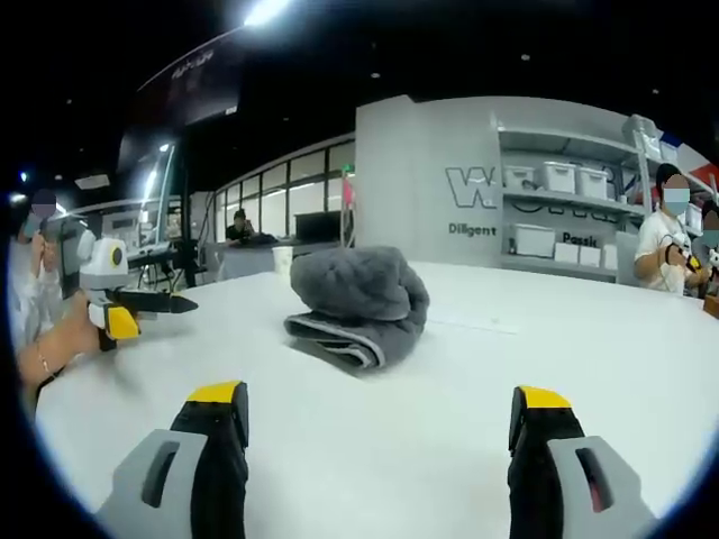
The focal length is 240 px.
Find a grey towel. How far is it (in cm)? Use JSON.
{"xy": [367, 300], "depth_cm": 23.1}
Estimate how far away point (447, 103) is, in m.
2.138
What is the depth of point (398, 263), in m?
0.234
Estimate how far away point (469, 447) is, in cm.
12.0
